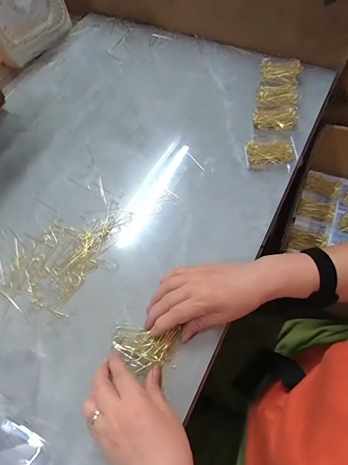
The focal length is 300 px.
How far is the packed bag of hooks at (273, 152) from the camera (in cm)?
48.3
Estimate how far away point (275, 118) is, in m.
0.509
